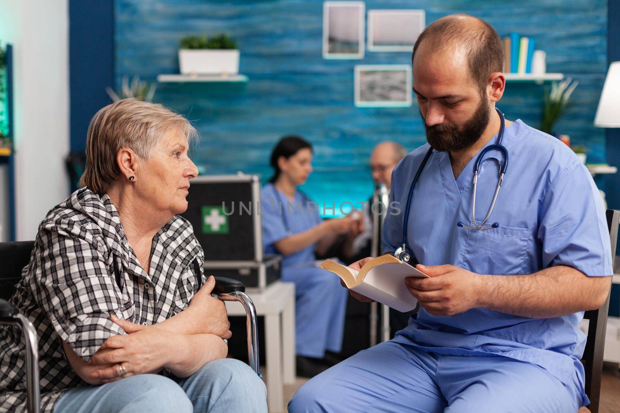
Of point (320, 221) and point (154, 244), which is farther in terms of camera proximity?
point (320, 221)

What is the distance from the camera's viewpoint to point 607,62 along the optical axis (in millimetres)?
3740

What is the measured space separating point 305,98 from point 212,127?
64 centimetres

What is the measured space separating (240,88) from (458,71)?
276cm

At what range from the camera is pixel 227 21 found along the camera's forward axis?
3.86 metres

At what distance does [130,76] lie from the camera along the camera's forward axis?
389 centimetres

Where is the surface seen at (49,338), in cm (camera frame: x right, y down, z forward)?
(-55, 28, 125)

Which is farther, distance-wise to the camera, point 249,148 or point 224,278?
point 249,148

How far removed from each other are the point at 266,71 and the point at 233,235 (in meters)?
1.76

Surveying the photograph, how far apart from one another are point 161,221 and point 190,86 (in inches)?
104

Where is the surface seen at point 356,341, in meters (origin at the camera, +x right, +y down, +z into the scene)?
(0.27, 0.78, 3.41)

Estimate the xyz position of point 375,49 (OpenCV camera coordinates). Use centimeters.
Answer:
(43, -102, 385)

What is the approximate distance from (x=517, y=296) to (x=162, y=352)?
0.73m

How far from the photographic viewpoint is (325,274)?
10.6 feet

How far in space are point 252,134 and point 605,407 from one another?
254 centimetres

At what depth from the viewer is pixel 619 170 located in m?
3.71

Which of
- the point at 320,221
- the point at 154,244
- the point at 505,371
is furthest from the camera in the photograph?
the point at 320,221

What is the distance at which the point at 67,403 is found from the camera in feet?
3.92

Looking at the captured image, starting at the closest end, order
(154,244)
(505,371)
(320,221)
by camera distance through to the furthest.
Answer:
1. (505,371)
2. (154,244)
3. (320,221)

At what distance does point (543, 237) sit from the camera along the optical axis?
126 cm

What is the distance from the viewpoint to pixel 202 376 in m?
1.32

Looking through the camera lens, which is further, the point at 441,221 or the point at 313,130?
the point at 313,130

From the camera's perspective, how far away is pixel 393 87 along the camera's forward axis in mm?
3838
